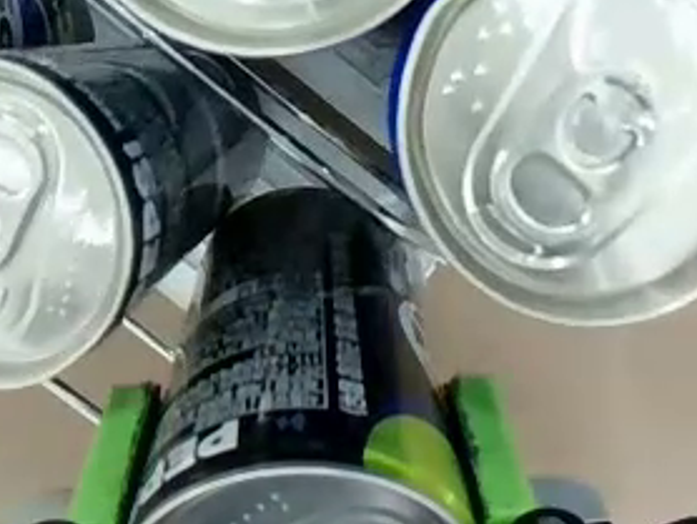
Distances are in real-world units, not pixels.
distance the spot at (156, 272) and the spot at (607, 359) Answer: Around 17.1 cm.
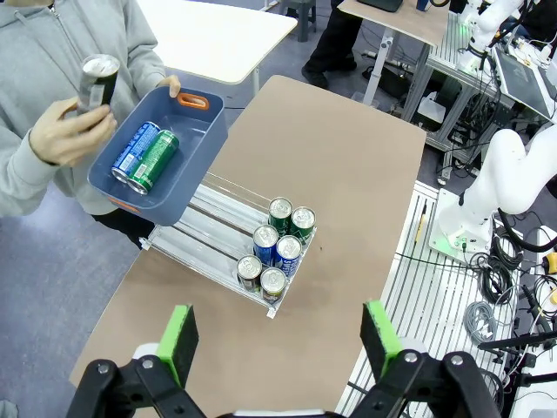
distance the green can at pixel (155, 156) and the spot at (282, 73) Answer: Around 218.1 cm.
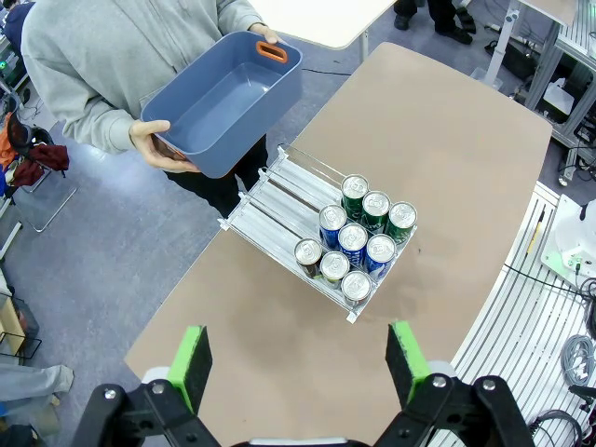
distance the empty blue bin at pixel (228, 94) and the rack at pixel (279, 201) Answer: Around 27.3 cm.
